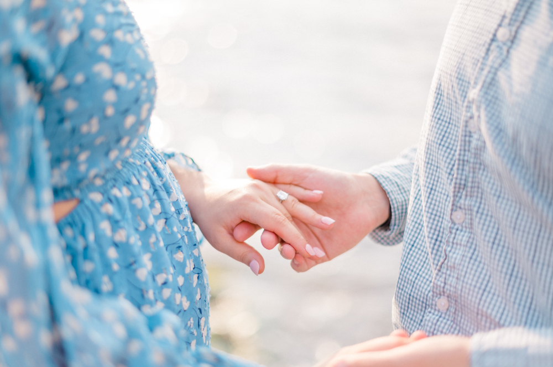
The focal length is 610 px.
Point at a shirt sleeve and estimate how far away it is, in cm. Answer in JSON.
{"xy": [395, 194], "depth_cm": 74.5}
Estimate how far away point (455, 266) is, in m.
0.57
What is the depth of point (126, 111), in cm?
53.2
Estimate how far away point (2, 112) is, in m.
0.44
